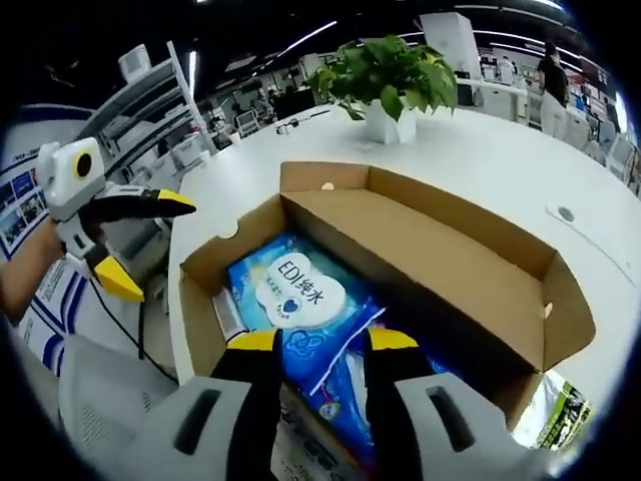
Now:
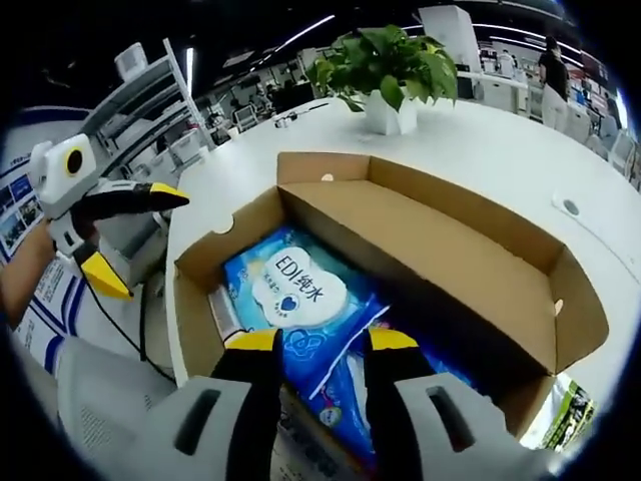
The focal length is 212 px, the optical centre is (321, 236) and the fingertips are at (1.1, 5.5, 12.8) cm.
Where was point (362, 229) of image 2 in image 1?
[359, 236]
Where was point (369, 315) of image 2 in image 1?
[366, 316]
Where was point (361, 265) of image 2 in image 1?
[358, 269]
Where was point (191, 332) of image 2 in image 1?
[196, 332]
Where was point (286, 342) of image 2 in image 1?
[288, 342]
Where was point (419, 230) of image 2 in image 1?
[414, 238]
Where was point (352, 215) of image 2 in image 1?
[350, 223]
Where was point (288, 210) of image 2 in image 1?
[290, 218]
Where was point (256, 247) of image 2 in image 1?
[259, 251]
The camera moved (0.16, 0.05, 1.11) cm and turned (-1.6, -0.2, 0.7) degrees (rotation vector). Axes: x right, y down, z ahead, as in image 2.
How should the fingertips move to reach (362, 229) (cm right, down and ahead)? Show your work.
Same point in image 1: (359, 236)
Lens distortion: small
Corrected for the turn = (359, 236) rotated by (1.6, 0.2, -0.7) degrees = (360, 230)
Disparity in x = 360 − 362 = -2 px, too small to triangulate
Estimated depth ≈ 14.5 cm
Right of the camera = (x − centre x) × depth ÷ focal length = (362 − 321) × 14.5 ÷ 212 = 2.8 cm
Down from the camera = (y − centre y) × depth ÷ focal length = (229 − 236) × 14.5 ÷ 212 = -0.5 cm
From the fingertips = (right, down, depth) − fingertips = (2.8, -0.5, 14.5) − (1.1, 5.5, 12.8) = (1.7, -6.0, 1.7) cm
Between the fingers? no
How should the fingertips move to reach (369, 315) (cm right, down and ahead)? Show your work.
Same point in image 1: (366, 316)
Lens distortion: small
Corrected for the turn = (366, 316) rotated by (1.6, 0.2, -0.7) degrees = (367, 309)
Disparity in y = 309 − 315 = -6 px, too small to triangulate
Estimated depth ≈ 13.9 cm
Right of the camera ≈ 3.3 cm
Down from the camera ≈ 5.5 cm
From the fingertips = (right, down, depth) − fingertips = (3.3, 5.5, 13.9) − (1.1, 5.5, 12.8) = (2.2, 0.0, 1.1) cm
Between the fingers? maybe
